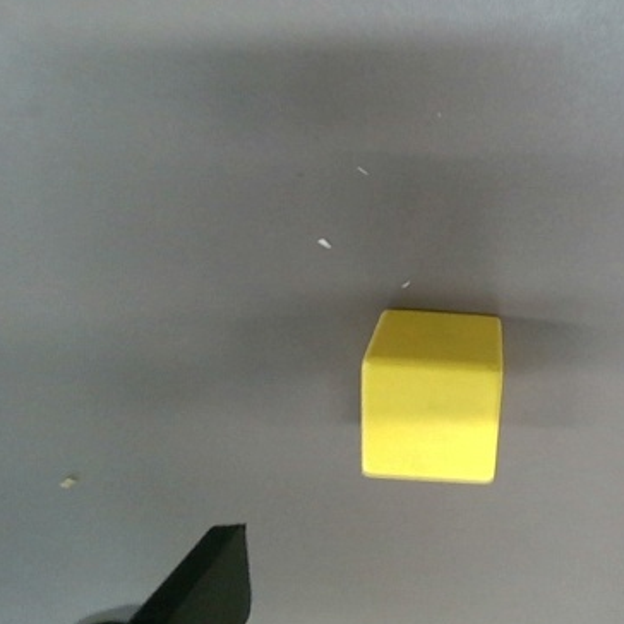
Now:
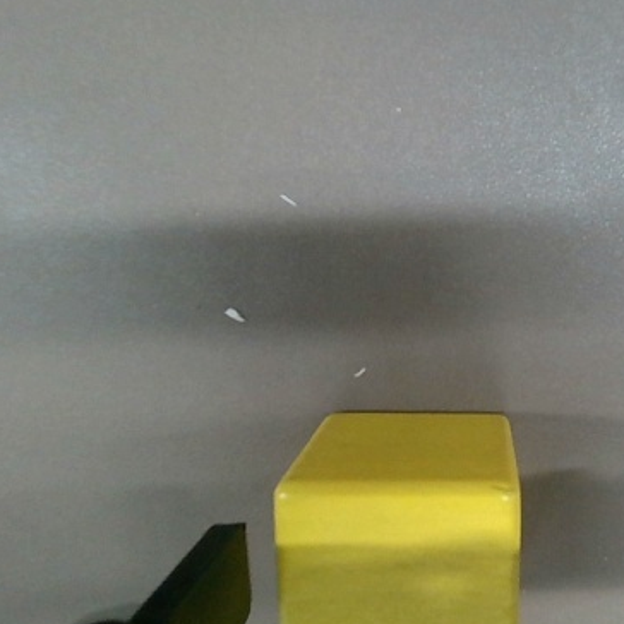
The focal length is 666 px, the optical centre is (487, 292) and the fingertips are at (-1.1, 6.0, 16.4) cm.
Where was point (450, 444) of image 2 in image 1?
[463, 336]
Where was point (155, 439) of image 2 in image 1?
[270, 318]
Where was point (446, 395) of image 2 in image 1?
[462, 300]
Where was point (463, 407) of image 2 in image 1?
[472, 308]
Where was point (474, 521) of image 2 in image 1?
[475, 386]
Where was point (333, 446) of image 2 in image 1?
[391, 334]
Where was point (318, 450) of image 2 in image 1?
[382, 336]
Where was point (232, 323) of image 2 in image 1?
[322, 248]
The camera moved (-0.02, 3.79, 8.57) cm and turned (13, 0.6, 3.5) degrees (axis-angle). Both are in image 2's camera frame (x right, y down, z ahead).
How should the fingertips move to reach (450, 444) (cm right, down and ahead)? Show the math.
In image 1: (463, 336)
Lens distortion: small
Corrected for the turn = (463, 336) rotated by (-13, -0.6, -3.5) degrees = (462, 494)
Disparity in y = 494 - 444 = 50 px
Pixels from centre = 494 - 292 = 202 px
Depth = (focal length × move down - pixels from centre × move ahead) / disparity = (666 × 3.79 - 202 × 8.57) / 50 = (2524.14 - 1731.14) / 50 = 793 / 50 = 15.9 cm
Right of the camera = (x - centre x) × depth / focal length = (450 - 487) × 15.9 / 666 = -0.9 cm
Down from the camera = (y - centre y) × depth / focal length = (444 - 292) × 15.9 / 666 = 3.6 cm
From the fingertips = (right, down, depth) - fingertips = (-0.9, 3.6, 15.9) - (-1.1, 6.0, 16.4) = (0.2, -2.4, -0.5) cm
Would closing now pinch that exact spot? no
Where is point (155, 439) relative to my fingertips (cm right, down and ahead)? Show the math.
In image 1: (270, 318)
Lens distortion: small
Corrected for the turn = (270, 318) rotated by (-13, -0.6, -3.5) degrees = (261, 488)
Disparity in x = 261 - 155 = 106 px
Pixels from centre = 261 - 487 = -226 px
Depth = (focal length × move right - pixels from centre × move ahead) / disparity = (666 × (-0.02) - (-226) × 8.57) / 106 = (-13.32 - (-1936.82)) / 106 = 1923.5 / 106 = 18.1 cm
Right of the camera ≈ -9.1 cm
Down from the camera ≈ 4.1 cm
From the fingertips = (right, down, depth) - fingertips = (-9.1, 4.1, 18.1) - (-1.1, 6.0, 16.4) = (-8.0, -1.9, 1.7) cm
Would closing now pinch that exact spot? no
